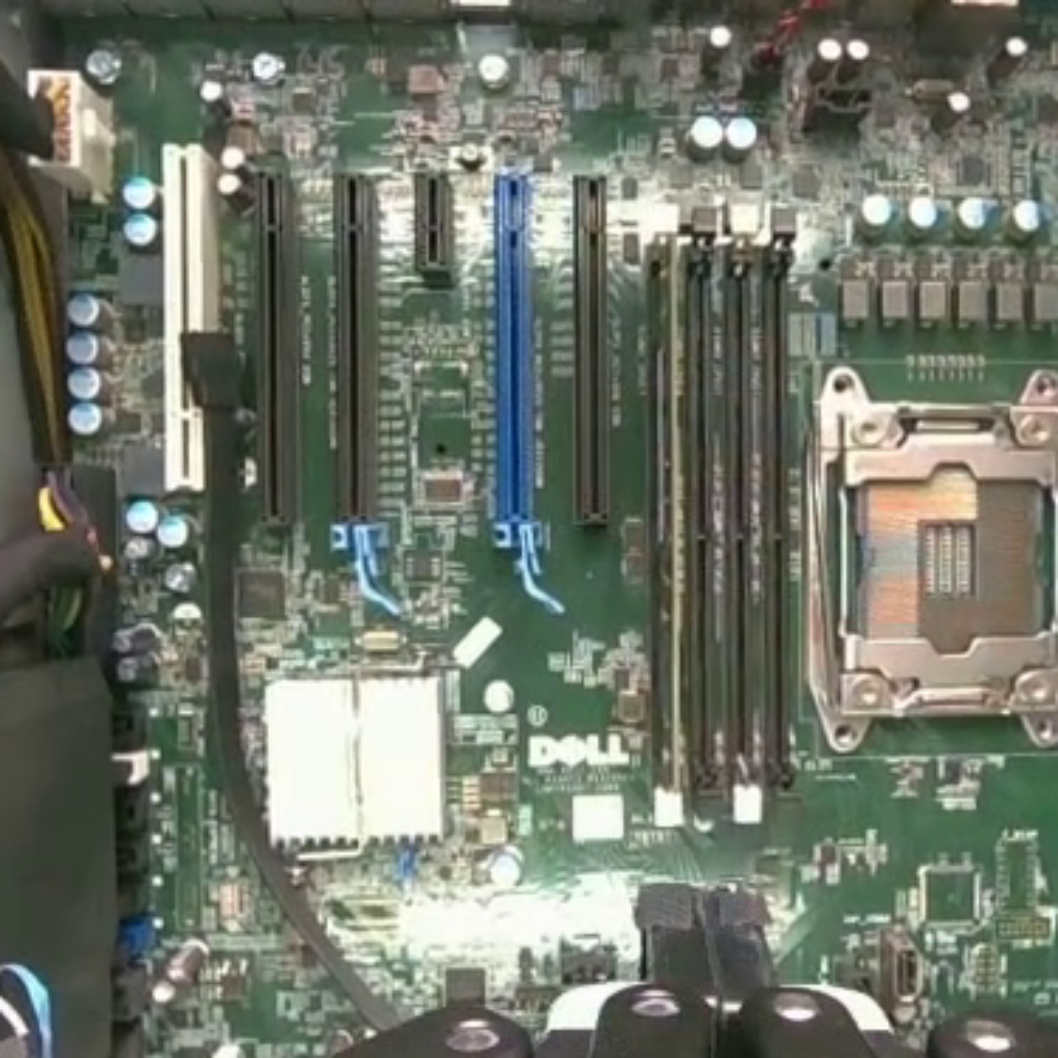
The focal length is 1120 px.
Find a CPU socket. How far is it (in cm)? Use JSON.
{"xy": [943, 506], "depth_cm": 30.0}
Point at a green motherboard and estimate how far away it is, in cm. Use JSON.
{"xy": [529, 732], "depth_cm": 29.6}
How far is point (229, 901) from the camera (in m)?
0.293
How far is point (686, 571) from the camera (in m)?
0.296
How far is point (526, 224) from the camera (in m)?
0.288
